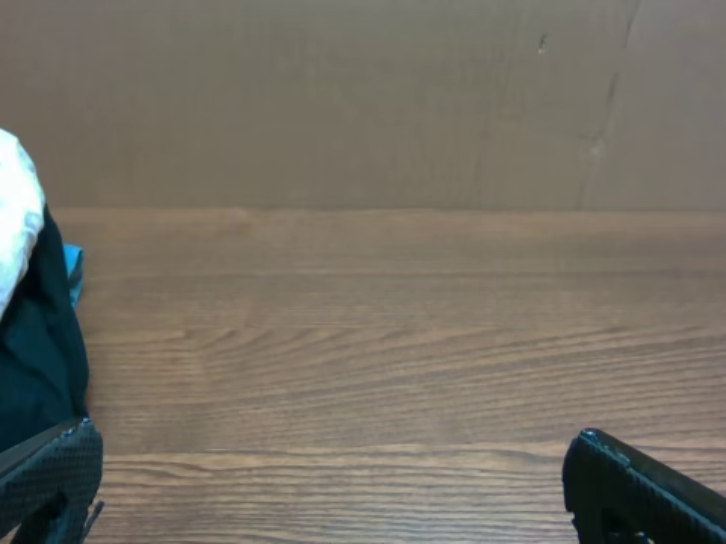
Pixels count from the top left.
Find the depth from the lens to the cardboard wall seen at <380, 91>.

56.0 centimeters

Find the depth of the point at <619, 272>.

51.4 centimeters

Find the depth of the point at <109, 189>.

57.8 centimeters

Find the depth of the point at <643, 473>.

7.6 centimeters

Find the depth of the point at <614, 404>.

34.7 centimeters

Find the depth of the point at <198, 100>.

54.0 centimeters

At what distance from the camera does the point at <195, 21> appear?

50.2 centimeters

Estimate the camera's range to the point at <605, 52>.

56.9 centimeters

